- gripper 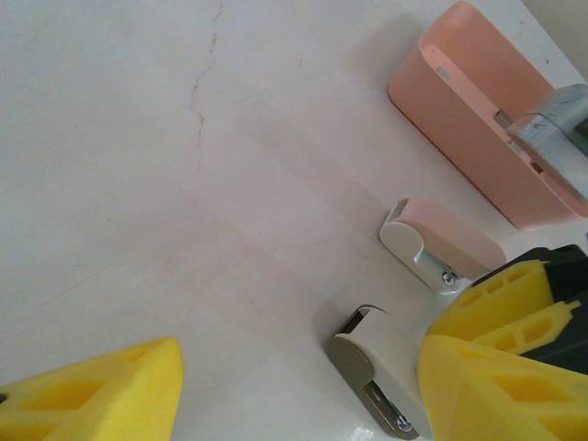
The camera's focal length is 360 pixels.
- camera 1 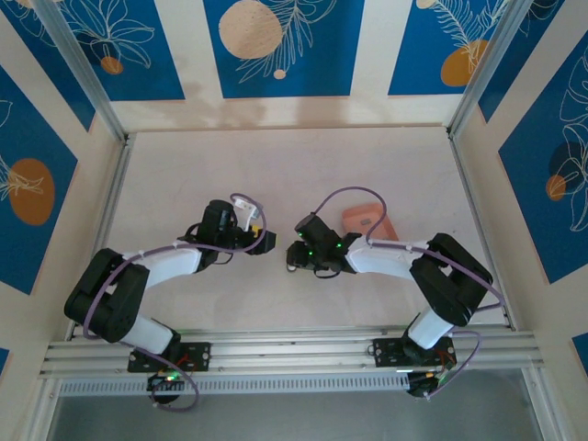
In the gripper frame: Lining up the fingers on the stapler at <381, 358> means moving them 1.4 inches right and 2.1 inches down.
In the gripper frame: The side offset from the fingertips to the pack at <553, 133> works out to 3.1 inches right.
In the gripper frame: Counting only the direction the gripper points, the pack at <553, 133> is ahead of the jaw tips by 1.7 inches.
